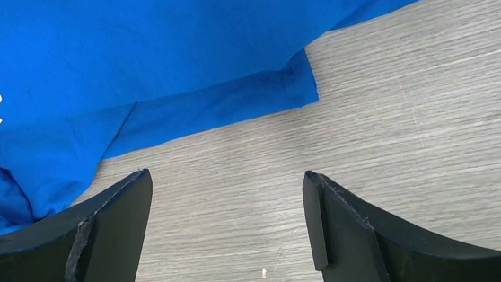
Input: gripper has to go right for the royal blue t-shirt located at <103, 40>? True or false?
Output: false
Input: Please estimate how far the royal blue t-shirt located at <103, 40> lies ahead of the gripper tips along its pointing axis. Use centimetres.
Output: 10.5
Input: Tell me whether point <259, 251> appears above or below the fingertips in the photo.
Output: below
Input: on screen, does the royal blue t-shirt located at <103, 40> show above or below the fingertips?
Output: above
